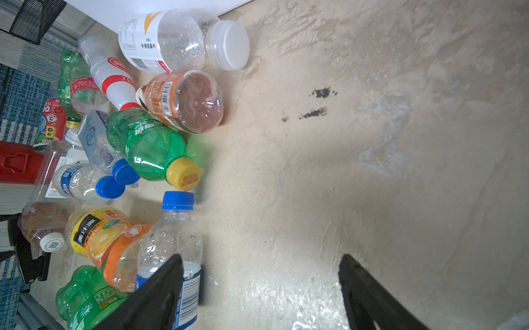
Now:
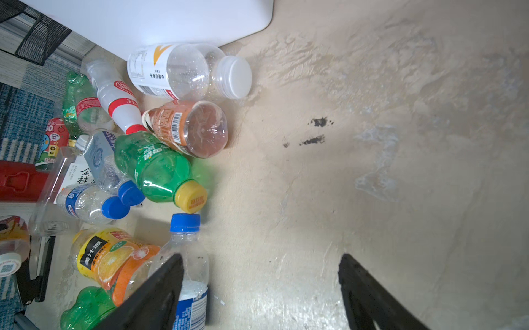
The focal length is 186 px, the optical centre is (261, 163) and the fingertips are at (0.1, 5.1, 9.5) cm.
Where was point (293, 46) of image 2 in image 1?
[295, 11]
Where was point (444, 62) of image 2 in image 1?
[467, 18]
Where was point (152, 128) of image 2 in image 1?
[145, 103]
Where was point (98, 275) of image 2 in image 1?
[91, 252]
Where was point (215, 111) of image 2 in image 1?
[208, 82]
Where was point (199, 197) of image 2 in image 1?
[192, 175]
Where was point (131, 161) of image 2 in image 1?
[122, 137]
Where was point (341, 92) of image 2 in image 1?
[346, 59]
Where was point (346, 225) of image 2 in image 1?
[347, 203]
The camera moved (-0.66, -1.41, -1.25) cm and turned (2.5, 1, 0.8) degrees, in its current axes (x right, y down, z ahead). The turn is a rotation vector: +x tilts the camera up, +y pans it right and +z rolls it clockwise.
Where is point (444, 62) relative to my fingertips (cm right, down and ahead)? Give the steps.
Match in image 1: (467, 18)
Lens distortion: small
With the camera's turn undone = (467, 18) rotated by (-2.5, -1, -0.8) degrees = (452, 30)
Parallax in y = 30 - 62 = -32 px
Pixels from centre = 30 - 163 = -133 px
Depth = (focal length * move down - pixels from centre * move ahead) / parallax = (186 * (-1.41) - (-133) * (-1.25)) / (-32) = (-262.26 - 166.25) / (-32) = -428.51 / (-32) = 13.4 cm
Right of the camera ~ 13.2 cm
Down from the camera ~ -6.9 cm
From the fingertips = (right, down, depth) - fingertips = (13.2, -6.9, 13.4) - (0.1, 5.1, 9.5) = (13.1, -12.0, 3.9) cm
Would closing now pinch that exact spot? no
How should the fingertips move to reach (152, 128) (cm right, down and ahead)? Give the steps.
Match in image 1: (145, 103)
Lens distortion: small, but non-square pixels can throw off triangulation
Depth ~ 24.3 cm
Right of the camera ~ -14.2 cm
Down from the camera ~ -4.4 cm
From the fingertips = (right, down, depth) - fingertips = (-14.2, -4.4, 24.3) - (0.1, 5.1, 9.5) = (-14.3, -9.5, 14.8) cm
Would closing now pinch that exact spot? no
